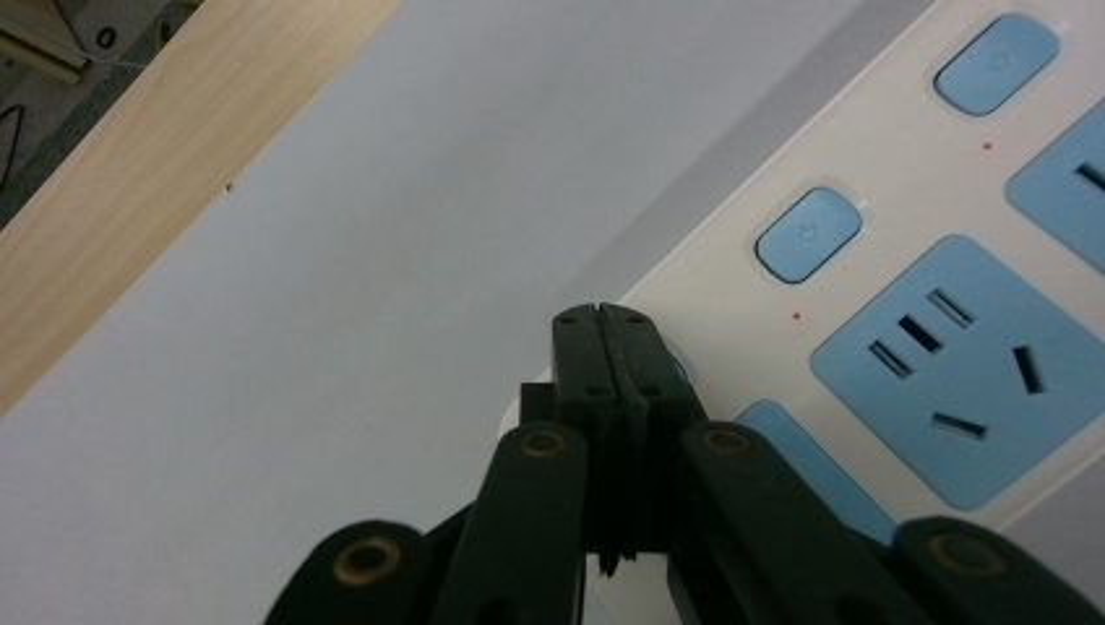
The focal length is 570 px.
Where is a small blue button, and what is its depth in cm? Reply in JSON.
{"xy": [999, 61], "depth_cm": 9.7}
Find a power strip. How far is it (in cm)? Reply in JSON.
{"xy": [871, 305], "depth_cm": 9.8}
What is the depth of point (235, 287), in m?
0.18
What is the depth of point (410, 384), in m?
0.16
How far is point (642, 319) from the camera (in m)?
0.11
